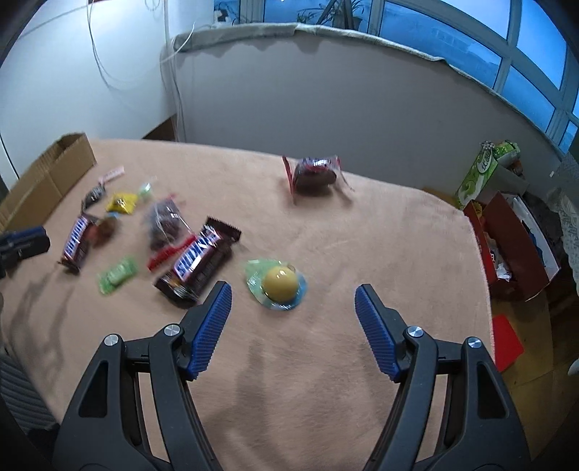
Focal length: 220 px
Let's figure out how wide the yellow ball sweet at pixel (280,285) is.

Something like 29 mm.

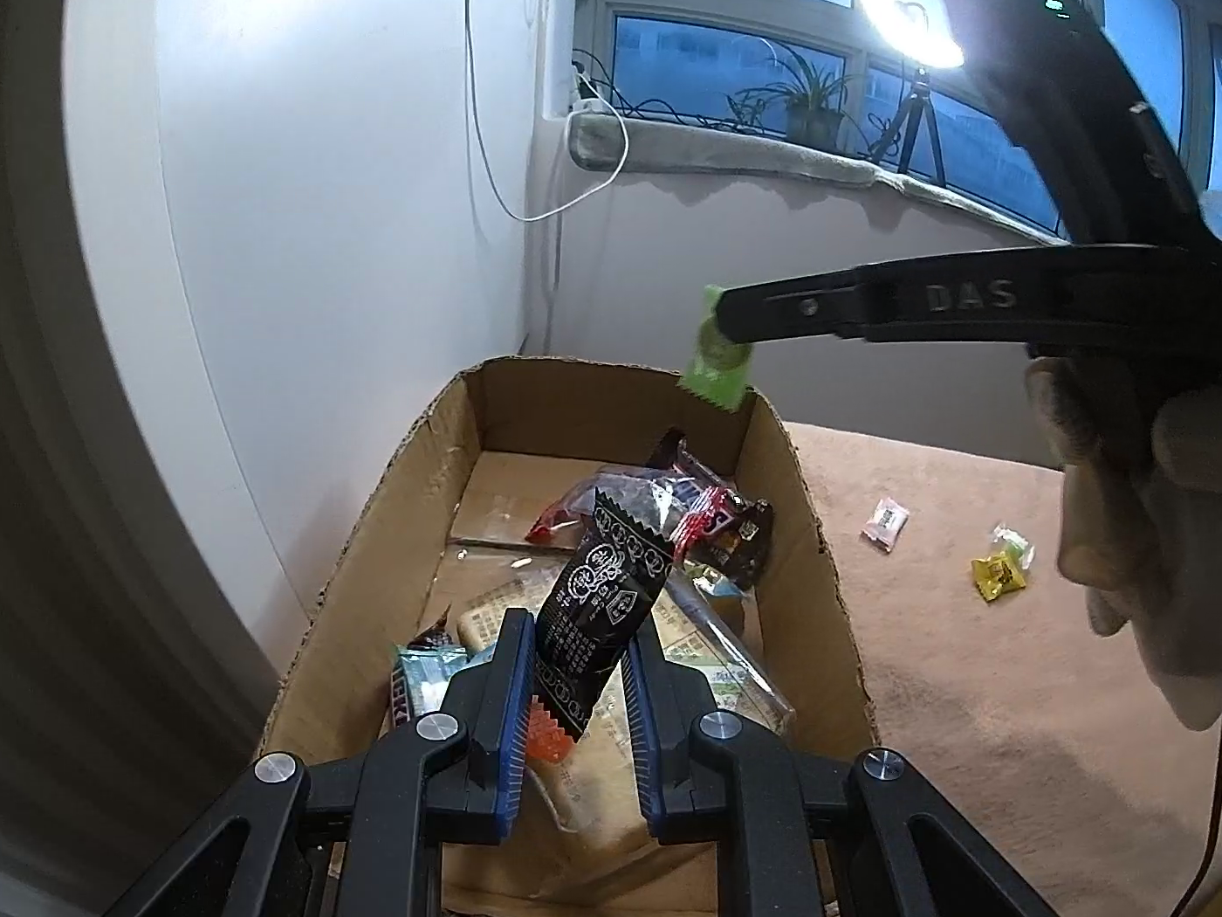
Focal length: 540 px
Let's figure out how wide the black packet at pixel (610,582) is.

Something like 20 mm.

